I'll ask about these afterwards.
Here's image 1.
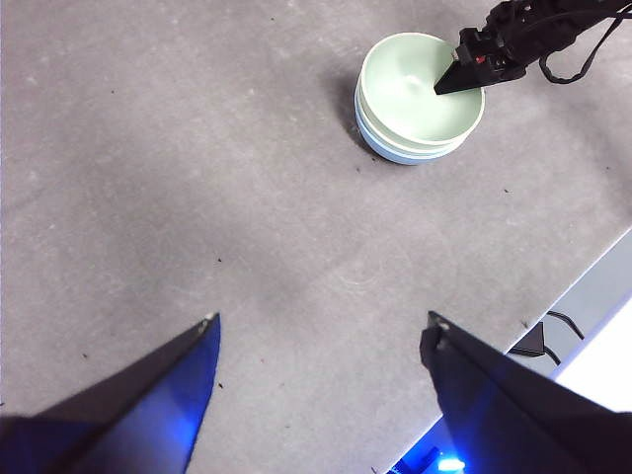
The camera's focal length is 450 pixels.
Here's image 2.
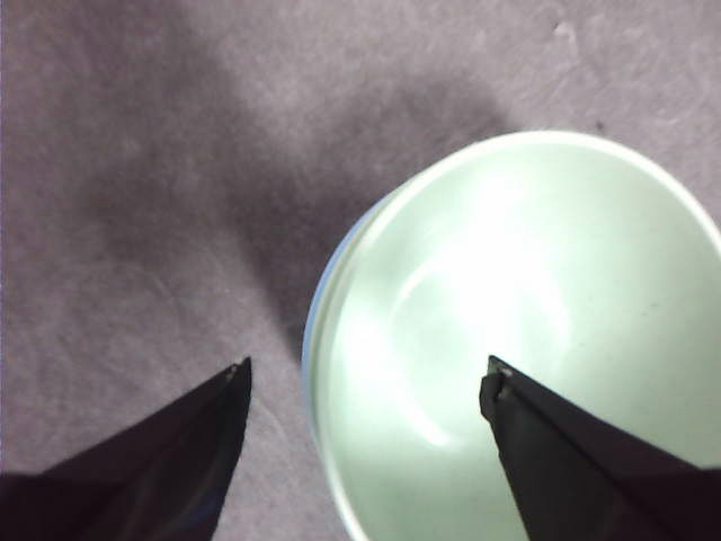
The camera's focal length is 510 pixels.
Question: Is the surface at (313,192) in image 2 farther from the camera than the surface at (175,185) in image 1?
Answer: no

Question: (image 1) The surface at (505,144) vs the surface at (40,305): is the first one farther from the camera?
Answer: yes

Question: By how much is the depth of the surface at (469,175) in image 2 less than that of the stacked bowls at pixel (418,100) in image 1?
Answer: 365mm

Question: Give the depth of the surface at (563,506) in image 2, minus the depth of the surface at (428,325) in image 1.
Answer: -28mm

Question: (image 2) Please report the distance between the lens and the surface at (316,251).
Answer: approx. 217mm

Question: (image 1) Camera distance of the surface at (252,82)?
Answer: approx. 556mm

